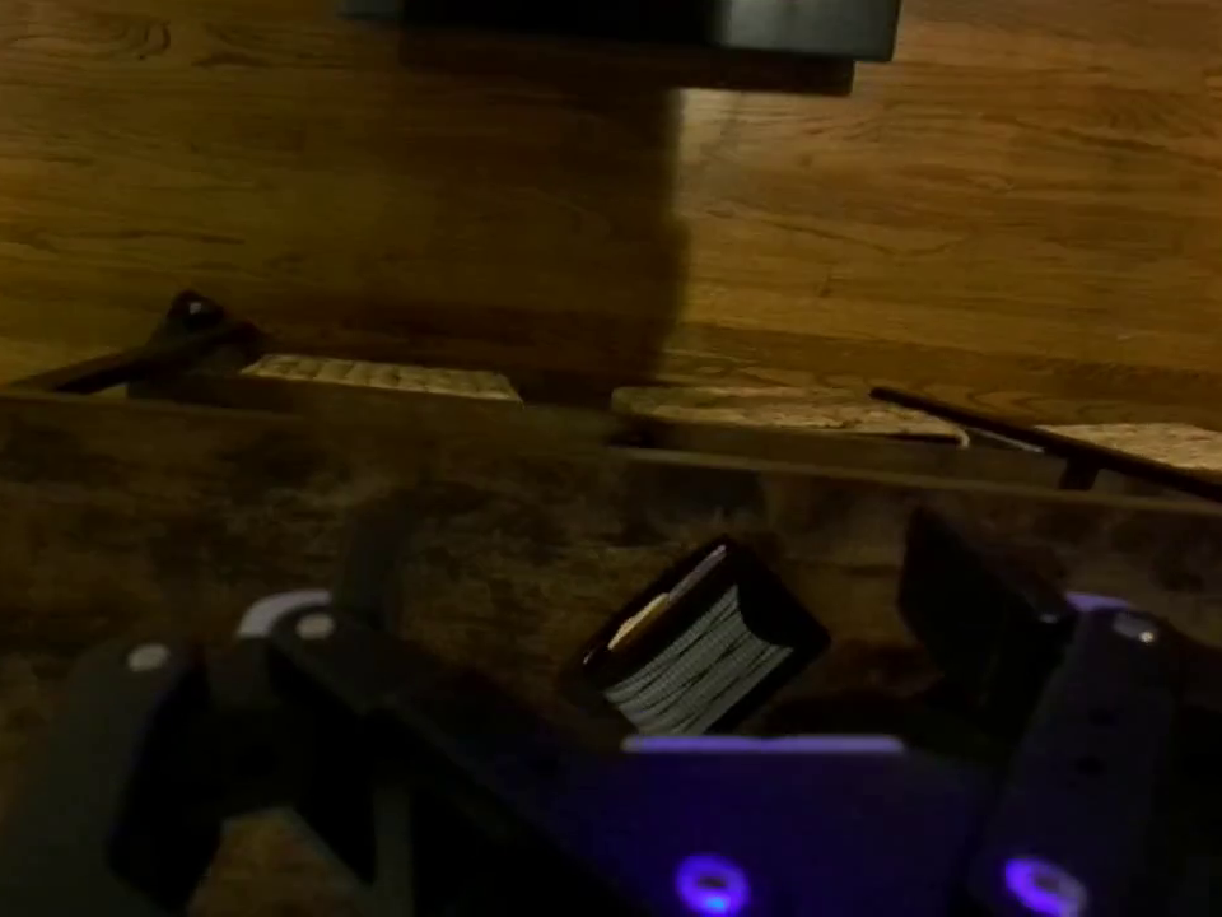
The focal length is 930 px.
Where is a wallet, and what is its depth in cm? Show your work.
Pixel: (707, 643)
Opposite edges: (621, 717), (779, 580)
Size in pixels = √((779 - 621)² + (717 - 580)²) = 209 px
Real size ≈ 11.3 cm
Distance from the camera = focal length · real size / size in pixels = 930 · 11.3 / 209 = 50.3 cm
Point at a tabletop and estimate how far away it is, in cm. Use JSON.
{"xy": [42, 535], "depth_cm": 50.0}
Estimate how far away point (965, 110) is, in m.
1.229
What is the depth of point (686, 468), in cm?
51.0
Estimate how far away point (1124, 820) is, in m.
0.076
